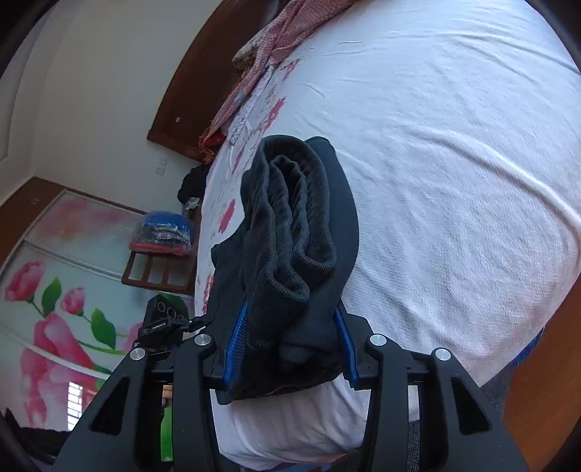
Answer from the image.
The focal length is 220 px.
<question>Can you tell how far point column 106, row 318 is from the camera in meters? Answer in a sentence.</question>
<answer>Point column 106, row 318 appears at a camera distance of 1.030 m.</answer>
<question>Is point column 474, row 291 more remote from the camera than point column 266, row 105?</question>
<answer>nope</answer>
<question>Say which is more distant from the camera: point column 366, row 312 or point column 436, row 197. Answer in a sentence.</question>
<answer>Of the pair point column 366, row 312 and point column 436, row 197, the one farther out is point column 366, row 312.</answer>
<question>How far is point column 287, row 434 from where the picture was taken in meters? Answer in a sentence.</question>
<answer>The picture puts point column 287, row 434 at a depth of 0.183 m.</answer>
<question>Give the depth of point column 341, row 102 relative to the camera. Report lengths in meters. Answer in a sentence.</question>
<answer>Point column 341, row 102 lies at roughly 0.251 m from the camera.</answer>
